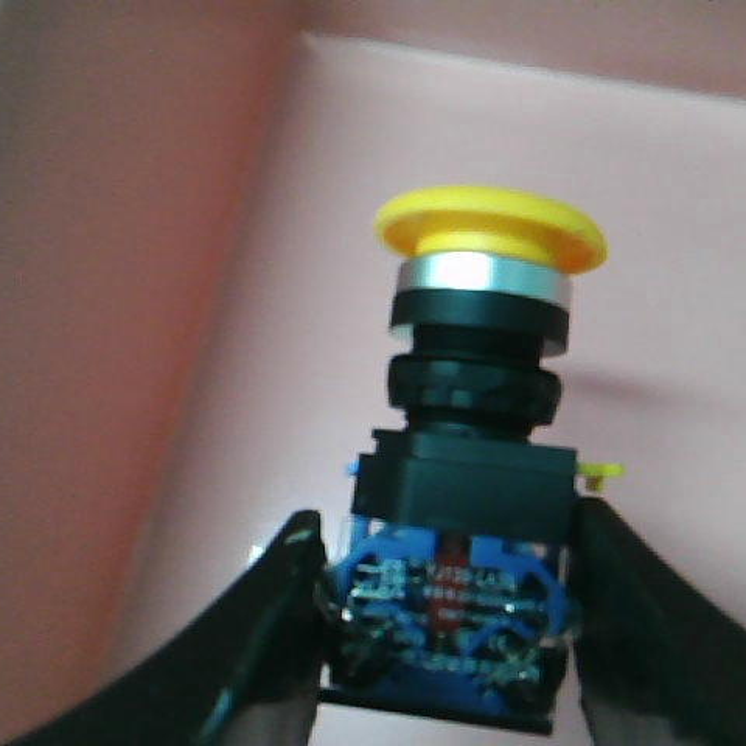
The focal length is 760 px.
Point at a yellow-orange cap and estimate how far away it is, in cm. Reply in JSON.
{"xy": [498, 221], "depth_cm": 10.6}
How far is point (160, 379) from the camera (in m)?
0.206
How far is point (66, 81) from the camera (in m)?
0.154
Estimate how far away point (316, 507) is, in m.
0.214
